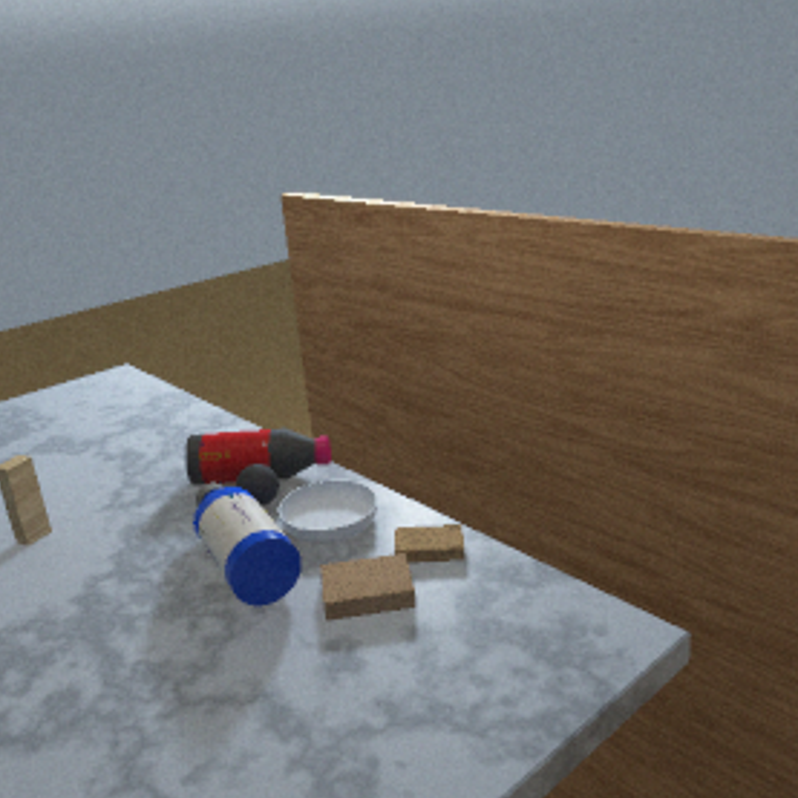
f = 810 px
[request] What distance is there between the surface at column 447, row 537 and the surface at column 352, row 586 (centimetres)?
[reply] 10.7
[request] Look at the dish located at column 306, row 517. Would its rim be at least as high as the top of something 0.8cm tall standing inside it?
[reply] Yes
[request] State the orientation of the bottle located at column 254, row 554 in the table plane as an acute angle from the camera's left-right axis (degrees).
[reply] 61
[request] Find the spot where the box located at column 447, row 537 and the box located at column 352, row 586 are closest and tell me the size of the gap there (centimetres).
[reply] 0.9
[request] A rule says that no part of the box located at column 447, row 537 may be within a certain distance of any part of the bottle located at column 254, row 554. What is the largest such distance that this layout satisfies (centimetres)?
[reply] 8.2
